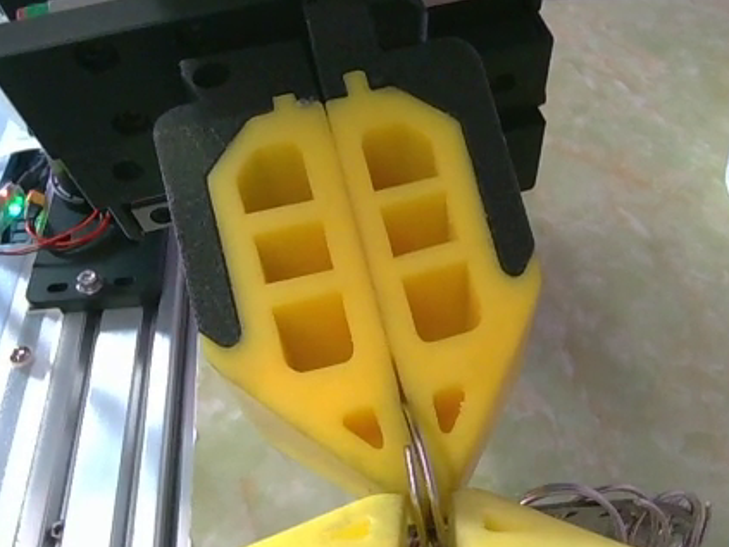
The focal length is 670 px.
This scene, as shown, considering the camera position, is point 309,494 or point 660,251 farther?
point 660,251

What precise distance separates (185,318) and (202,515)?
4.50 inches

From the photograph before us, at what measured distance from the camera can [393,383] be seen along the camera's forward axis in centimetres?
9.7

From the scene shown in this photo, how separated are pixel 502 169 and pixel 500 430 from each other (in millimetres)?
244

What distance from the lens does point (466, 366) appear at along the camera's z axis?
0.097 meters

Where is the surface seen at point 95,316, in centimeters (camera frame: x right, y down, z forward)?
(-14.6, 2.3, 37.9)

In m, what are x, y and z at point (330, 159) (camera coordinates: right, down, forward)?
(-0.005, -0.018, 0.104)

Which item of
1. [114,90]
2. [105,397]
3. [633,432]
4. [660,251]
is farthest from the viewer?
[660,251]

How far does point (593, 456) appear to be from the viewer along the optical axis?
31.5cm

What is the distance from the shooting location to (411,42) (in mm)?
115

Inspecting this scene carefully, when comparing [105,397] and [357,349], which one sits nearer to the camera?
[357,349]

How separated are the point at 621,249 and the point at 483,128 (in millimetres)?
328

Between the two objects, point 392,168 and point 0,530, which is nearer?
point 392,168

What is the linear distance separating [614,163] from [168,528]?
1.173ft

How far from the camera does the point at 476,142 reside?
0.105m

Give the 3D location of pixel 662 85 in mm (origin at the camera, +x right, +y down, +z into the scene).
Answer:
(241, -152, 521)

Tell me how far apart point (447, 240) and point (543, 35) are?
0.196ft

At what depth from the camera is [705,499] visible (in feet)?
0.978

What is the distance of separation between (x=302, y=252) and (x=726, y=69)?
1.834 feet

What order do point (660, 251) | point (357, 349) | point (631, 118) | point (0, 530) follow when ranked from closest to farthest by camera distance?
point (357, 349) < point (0, 530) < point (660, 251) < point (631, 118)

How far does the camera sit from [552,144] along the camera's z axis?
471 millimetres

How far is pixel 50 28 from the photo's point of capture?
115 millimetres

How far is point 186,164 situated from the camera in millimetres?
105
